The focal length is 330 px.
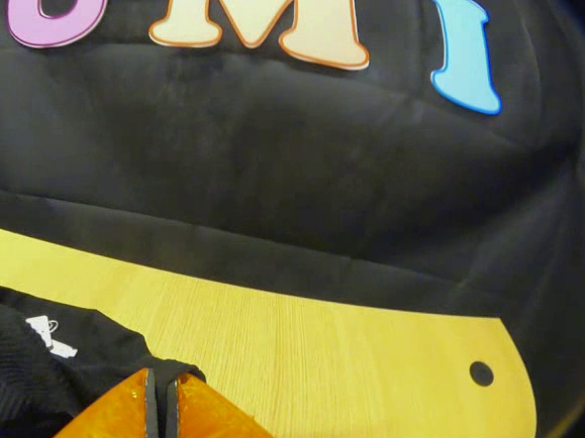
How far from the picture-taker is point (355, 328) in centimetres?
36.9

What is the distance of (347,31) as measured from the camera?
0.504 m

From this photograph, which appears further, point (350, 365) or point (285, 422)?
point (350, 365)

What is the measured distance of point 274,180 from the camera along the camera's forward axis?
0.574 metres

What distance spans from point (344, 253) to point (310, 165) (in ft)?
0.650

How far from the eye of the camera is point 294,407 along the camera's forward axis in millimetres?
239

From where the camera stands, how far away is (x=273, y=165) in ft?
1.852

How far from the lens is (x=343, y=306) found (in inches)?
16.01

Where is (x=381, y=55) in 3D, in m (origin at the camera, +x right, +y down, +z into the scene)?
(0.192, -0.321, 0.522)

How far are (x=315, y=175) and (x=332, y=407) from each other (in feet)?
1.381

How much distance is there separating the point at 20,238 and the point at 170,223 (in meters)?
0.274

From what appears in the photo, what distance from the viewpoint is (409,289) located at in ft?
2.246

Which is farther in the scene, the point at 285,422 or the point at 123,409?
the point at 285,422

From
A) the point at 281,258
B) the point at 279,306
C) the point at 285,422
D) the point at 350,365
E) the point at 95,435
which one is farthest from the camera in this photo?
the point at 281,258

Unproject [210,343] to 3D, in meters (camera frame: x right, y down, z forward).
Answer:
(-0.070, 0.132, 0.286)

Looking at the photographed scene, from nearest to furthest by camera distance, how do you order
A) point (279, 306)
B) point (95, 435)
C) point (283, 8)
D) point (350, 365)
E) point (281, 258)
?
point (95, 435), point (350, 365), point (279, 306), point (283, 8), point (281, 258)

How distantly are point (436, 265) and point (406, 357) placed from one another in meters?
0.387

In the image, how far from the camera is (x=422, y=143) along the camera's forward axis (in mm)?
578

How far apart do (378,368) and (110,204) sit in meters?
0.537

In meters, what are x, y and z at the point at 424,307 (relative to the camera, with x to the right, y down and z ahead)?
(0.324, 0.207, 0.707)

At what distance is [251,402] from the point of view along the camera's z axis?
0.232 metres

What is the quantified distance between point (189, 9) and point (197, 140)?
27.4cm
